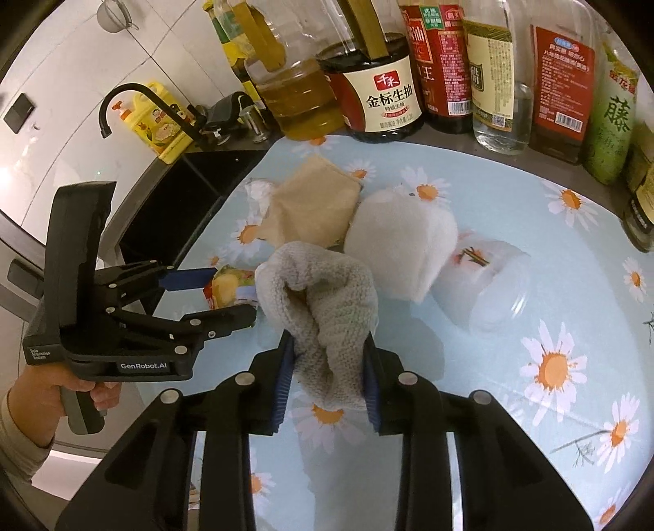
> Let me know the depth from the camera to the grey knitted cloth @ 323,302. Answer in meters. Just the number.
0.115
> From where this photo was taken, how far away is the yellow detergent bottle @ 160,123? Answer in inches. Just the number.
18.5
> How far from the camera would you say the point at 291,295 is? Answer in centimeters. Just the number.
11.4
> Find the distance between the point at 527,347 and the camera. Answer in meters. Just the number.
0.119
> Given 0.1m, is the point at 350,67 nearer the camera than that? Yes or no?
No
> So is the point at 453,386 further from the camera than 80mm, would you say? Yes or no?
Yes
